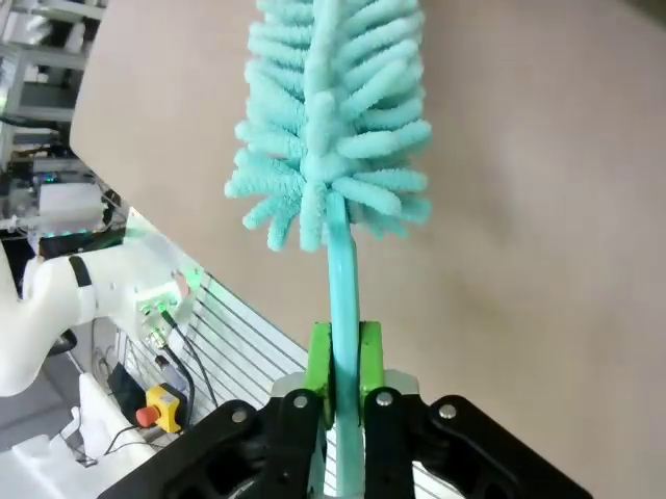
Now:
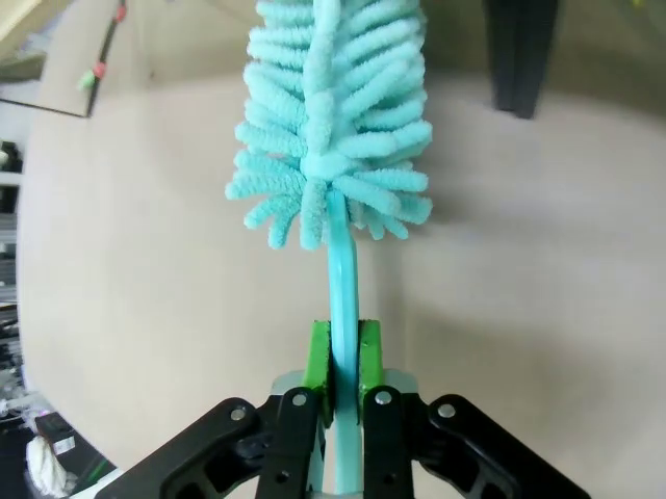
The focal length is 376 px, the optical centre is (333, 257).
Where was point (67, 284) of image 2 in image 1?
[147, 47]
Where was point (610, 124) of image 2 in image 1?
out of view
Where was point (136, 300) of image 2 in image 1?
[215, 49]
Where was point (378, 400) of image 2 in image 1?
on the gripper
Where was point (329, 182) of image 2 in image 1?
moved
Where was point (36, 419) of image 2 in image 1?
[42, 239]
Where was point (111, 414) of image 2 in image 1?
[153, 152]
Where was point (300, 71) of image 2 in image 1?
moved
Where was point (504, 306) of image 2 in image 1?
[489, 66]
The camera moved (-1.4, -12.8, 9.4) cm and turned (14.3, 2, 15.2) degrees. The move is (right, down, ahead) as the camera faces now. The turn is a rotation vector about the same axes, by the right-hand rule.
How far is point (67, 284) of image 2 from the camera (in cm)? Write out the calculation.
In image 1: (147, 47)
Lens distortion: too large to triangulate
Depth by eye ≈ 35.1 cm
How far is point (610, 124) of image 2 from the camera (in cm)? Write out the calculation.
In image 1: out of view, so can't triangulate
Depth by eye ≈ 14.8 cm
